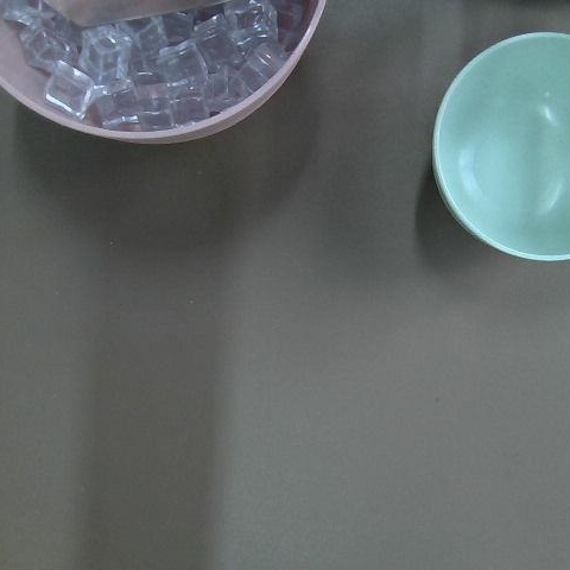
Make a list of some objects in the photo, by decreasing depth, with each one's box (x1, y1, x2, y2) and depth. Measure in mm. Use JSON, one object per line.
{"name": "clear plastic ice cube", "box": [135, 83, 176, 131], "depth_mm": 318}
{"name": "clear plastic ice cube", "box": [171, 84, 210, 126], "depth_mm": 317}
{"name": "clear plastic ice cube", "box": [94, 78, 139, 129], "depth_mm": 317}
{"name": "clear plastic ice cube", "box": [205, 65, 241, 112], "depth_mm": 315}
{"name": "clear plastic ice cube", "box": [157, 39, 207, 86], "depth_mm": 315}
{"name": "clear plastic ice cube", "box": [78, 25, 133, 84], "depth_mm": 313}
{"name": "clear plastic ice cube", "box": [19, 19, 77, 74], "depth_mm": 313}
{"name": "clear plastic ice cube", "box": [45, 61, 95, 120], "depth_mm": 312}
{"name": "clear plastic ice cube", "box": [194, 14, 243, 72], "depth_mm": 311}
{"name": "clear plastic ice cube", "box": [119, 17, 169, 62], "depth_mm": 311}
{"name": "clear plastic ice cube", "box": [163, 12, 194, 44], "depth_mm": 310}
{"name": "clear plastic ice cube", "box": [233, 42, 287, 97], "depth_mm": 308}

